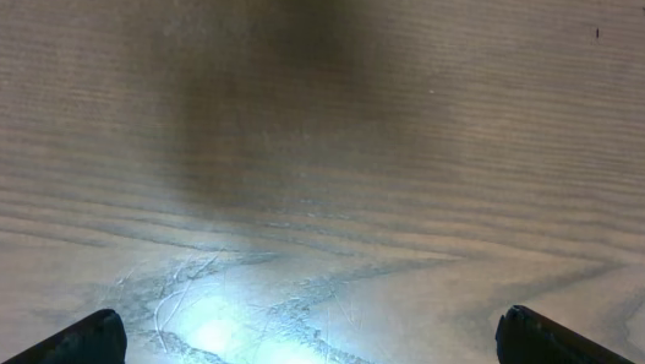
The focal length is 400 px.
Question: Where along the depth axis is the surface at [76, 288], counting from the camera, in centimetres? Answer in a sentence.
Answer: The distance between the lens and the surface at [76, 288] is 20.6 centimetres.

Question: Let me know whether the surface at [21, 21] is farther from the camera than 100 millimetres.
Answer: yes

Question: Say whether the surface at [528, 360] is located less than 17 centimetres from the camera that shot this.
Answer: yes

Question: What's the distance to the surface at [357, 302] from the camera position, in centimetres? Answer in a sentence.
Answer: In this image, the depth of the surface at [357, 302] is roughly 23.0 centimetres.

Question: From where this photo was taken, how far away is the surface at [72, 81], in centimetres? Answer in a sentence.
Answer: The distance between the lens and the surface at [72, 81] is 20.6 centimetres.

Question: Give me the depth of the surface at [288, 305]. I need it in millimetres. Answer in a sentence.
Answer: The surface at [288, 305] lies at roughly 224 millimetres from the camera.

